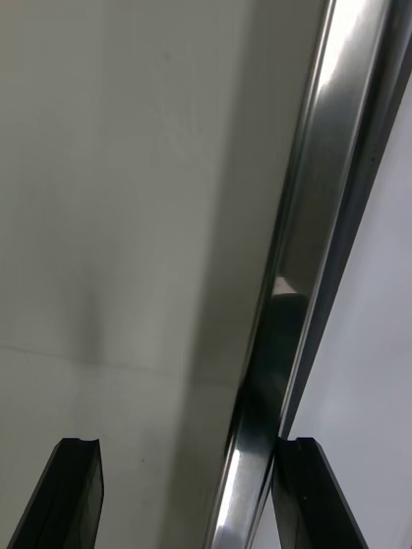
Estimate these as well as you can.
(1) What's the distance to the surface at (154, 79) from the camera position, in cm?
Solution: Roughly 9.5cm.
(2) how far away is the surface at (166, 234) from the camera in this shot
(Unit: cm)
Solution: Looks like 10.8cm.
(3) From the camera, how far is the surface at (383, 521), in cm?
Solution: Roughly 14.3cm from the viewpoint.
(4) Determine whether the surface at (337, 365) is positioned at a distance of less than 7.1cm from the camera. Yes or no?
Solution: no
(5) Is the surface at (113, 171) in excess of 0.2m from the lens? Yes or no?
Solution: no
